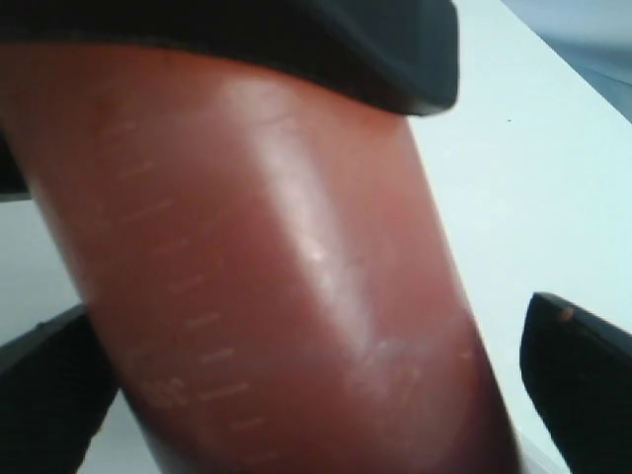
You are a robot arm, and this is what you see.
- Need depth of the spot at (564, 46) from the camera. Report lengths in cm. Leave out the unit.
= 103.0
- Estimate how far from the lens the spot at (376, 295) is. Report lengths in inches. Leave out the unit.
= 2.7
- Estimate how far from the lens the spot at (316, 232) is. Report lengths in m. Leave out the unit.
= 0.065
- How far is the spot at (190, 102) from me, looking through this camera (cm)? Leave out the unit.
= 6.0
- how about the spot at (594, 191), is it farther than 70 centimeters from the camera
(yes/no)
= No
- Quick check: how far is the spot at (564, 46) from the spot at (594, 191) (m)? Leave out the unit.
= 0.785
